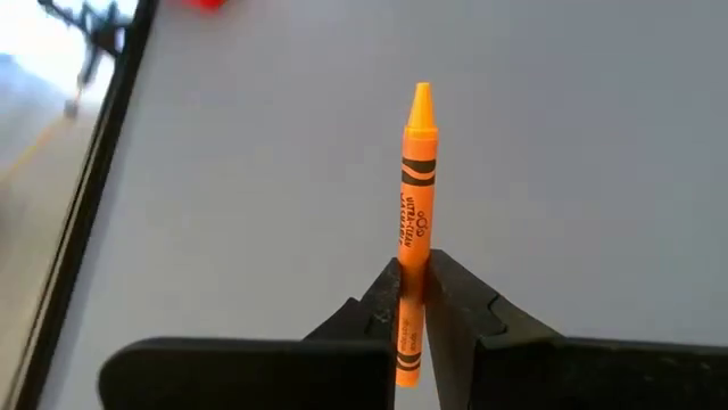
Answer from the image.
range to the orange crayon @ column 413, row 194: 3.7in.
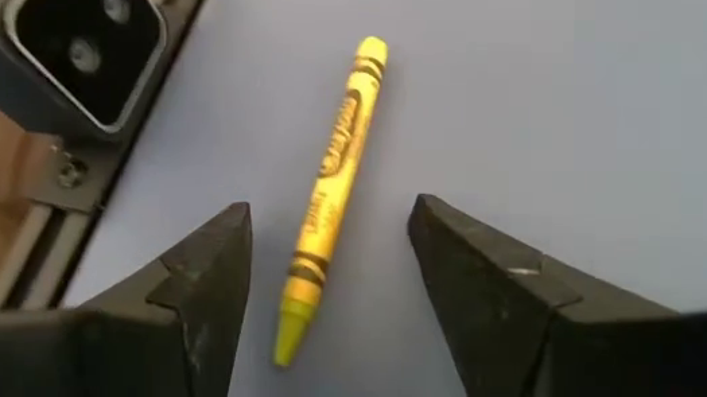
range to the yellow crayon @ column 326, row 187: 4.1in.
